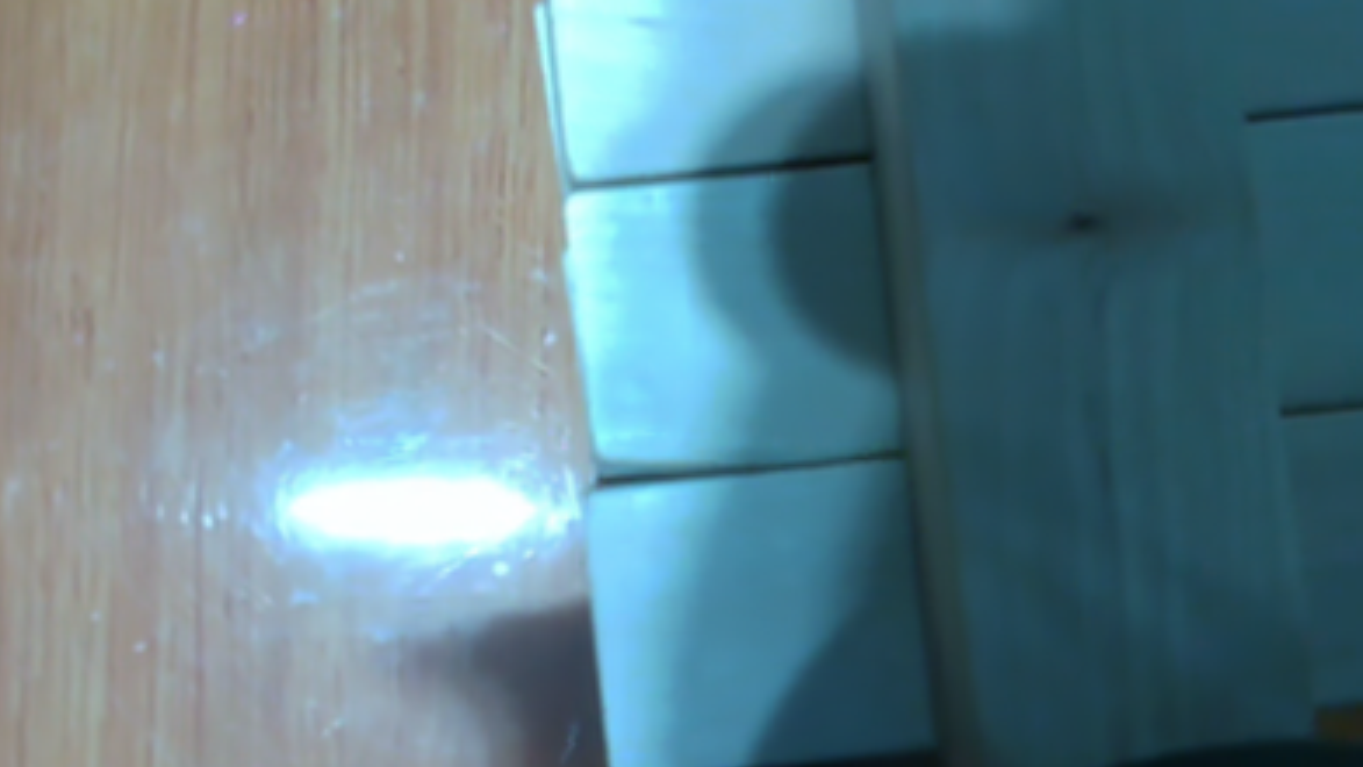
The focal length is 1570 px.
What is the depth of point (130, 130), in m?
0.244
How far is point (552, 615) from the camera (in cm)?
24.5
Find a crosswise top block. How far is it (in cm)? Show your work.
Location: (1096, 454)
Edge pixels: (893, 301), (1260, 260)
Apparent span = √((1260 - 893)² + (301 - 260)²) = 369 px
True span ≈ 2.7 cm
Depth = focal length · true span / apparent span = 1570 · 2.7 / 369 = 11.5 cm
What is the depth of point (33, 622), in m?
0.243
